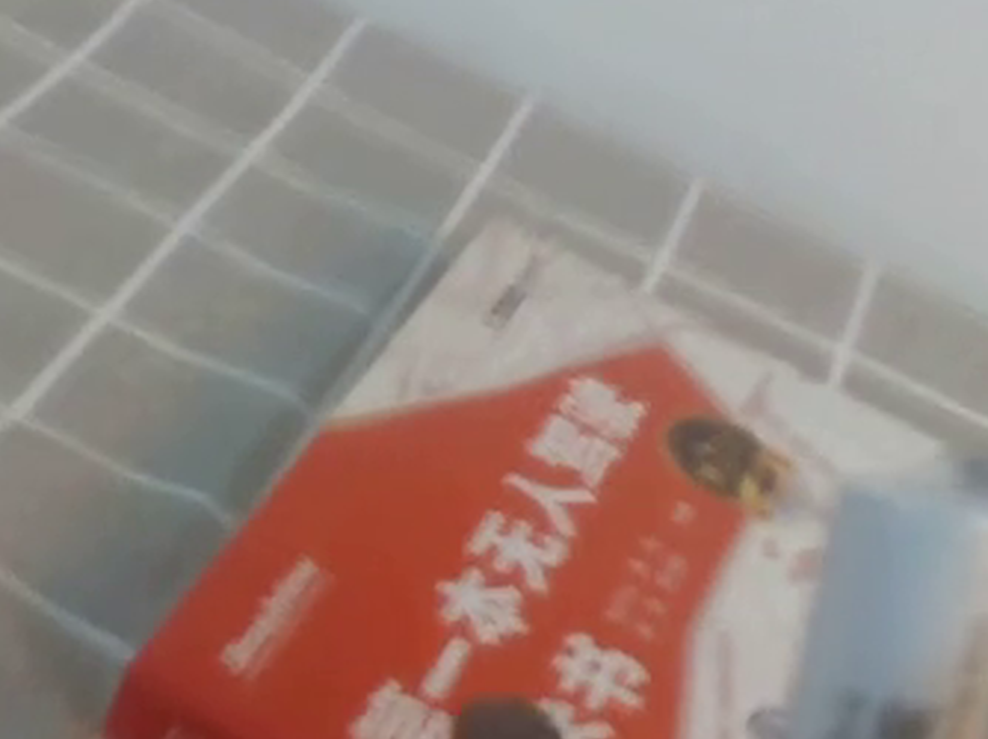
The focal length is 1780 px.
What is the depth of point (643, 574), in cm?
31.9
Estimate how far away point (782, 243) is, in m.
0.47
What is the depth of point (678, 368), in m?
0.37
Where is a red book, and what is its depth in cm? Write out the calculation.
Location: (451, 571)
Edge pixels: (277, 481), (761, 723)
Apparent span = sqrt((761 - 277)^2 + (723 - 481)^2) = 541 px
Real span ≈ 9.1 cm
Depth = focal length * real span / apparent span = 1780 * 9.1 / 541 = 29.9 cm
